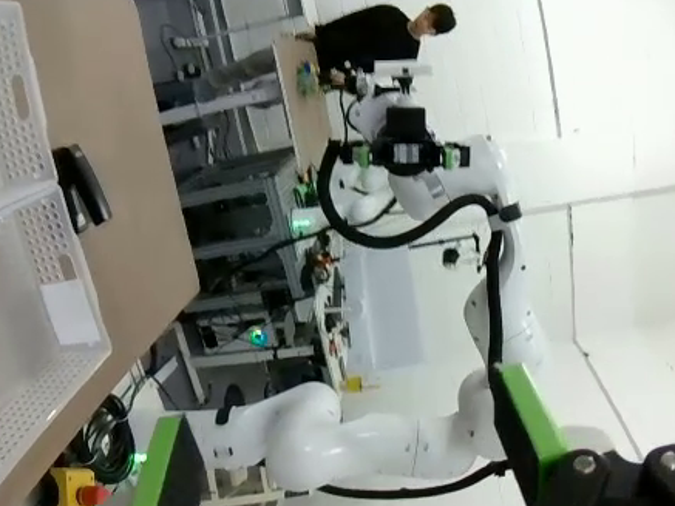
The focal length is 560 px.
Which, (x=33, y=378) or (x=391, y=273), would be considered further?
(x=391, y=273)

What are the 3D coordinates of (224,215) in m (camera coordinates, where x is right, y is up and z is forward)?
(-0.560, 0.187, 2.752)

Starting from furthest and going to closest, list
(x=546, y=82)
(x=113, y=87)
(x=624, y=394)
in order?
(x=546, y=82) → (x=624, y=394) → (x=113, y=87)

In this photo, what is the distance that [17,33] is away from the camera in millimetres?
513

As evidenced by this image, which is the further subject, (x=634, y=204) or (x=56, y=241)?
(x=634, y=204)

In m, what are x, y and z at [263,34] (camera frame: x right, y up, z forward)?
(-0.540, 1.599, 3.877)

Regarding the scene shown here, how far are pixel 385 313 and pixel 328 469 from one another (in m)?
1.42

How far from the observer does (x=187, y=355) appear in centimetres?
293.0

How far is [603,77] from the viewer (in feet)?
11.55

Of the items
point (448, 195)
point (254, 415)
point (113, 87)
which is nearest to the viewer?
point (448, 195)

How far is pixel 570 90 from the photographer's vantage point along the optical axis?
3.59m

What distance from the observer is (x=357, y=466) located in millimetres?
869

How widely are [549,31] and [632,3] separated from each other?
68.6 centimetres

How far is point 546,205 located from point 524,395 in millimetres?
4033

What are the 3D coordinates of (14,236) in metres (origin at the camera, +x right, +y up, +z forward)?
(-0.378, 0.018, 0.584)

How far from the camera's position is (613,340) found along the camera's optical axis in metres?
3.97

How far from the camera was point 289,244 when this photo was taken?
2534mm

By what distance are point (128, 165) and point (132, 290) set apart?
0.695 feet

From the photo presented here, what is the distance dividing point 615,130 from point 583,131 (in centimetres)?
25.3

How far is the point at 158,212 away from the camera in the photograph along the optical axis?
0.98 metres

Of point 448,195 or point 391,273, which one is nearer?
point 448,195

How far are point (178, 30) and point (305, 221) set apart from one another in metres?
1.70

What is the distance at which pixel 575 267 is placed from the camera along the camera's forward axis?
3.96 m
